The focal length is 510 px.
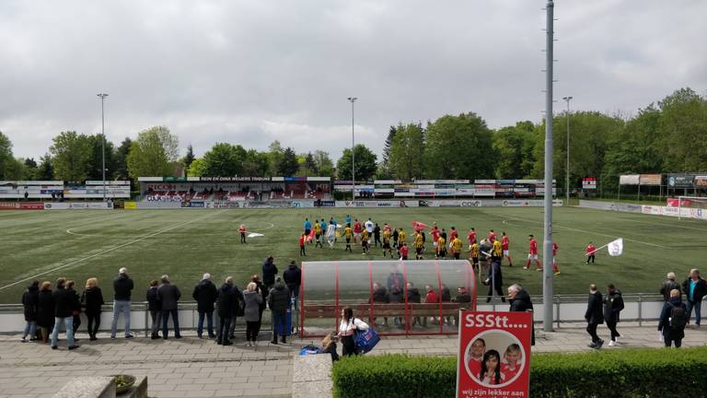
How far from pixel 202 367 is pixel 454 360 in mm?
5696

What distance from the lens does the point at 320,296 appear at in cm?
1301

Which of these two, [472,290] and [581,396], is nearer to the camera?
[581,396]

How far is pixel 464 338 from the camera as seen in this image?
5.06 m

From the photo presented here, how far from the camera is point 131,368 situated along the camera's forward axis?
1050 cm

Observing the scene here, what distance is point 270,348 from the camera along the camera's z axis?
11.9 metres

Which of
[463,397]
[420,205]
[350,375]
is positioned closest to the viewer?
[463,397]

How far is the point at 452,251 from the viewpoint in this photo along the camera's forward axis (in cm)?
2319

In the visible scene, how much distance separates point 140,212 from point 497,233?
1772 inches

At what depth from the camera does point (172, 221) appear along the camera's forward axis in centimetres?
4881

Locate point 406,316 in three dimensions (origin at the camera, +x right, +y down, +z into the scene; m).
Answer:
(1.34, 2.98, 12.99)

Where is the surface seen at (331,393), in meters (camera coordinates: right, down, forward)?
(-0.29, 2.61, 6.87)

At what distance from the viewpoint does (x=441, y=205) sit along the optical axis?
7562 cm

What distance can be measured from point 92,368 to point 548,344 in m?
10.0

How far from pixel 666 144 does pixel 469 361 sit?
277ft

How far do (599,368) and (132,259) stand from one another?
24.2m

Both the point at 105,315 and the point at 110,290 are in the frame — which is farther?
the point at 110,290

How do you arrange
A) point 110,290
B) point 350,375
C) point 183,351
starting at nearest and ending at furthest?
point 350,375 → point 183,351 → point 110,290

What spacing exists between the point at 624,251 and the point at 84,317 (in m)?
27.2

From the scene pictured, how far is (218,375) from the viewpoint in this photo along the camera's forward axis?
1002 centimetres

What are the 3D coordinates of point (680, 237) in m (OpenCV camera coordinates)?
(22.48, 2.62, 35.16)

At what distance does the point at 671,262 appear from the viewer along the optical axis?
25.1 metres

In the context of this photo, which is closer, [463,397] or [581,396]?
[463,397]
